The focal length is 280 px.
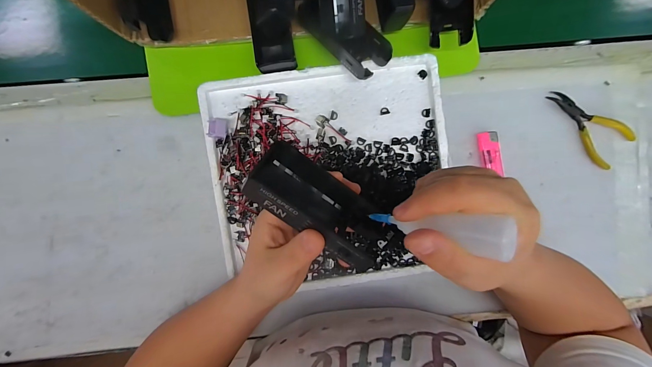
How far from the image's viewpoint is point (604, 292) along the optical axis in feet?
0.899

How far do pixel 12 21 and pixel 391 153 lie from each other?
1.662 metres

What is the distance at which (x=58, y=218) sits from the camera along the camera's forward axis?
1.118 feet

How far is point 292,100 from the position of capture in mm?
319

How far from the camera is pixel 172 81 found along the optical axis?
0.326 meters

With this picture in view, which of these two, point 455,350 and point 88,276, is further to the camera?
point 88,276

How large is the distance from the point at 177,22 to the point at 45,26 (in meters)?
1.442

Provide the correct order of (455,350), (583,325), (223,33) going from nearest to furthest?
(455,350)
(583,325)
(223,33)

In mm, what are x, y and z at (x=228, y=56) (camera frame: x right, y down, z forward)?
(-117, -153, 332)

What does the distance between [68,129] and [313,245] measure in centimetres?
35.4

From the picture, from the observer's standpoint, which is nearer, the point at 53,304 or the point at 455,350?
the point at 455,350

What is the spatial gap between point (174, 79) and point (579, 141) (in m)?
0.502

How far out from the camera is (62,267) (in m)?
0.339

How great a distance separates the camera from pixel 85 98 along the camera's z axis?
340 mm

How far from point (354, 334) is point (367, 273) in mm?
89

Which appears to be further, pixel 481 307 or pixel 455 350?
pixel 481 307

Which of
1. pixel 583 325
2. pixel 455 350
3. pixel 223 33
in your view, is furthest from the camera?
pixel 223 33

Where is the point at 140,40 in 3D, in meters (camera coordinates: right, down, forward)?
(-0.212, -0.163, 0.315)

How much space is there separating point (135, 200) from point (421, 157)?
351mm

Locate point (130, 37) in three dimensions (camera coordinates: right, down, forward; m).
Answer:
(-0.218, -0.163, 0.308)

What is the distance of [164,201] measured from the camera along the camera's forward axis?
0.339 metres

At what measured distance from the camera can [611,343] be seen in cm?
24.1

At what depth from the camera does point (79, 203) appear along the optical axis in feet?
1.108
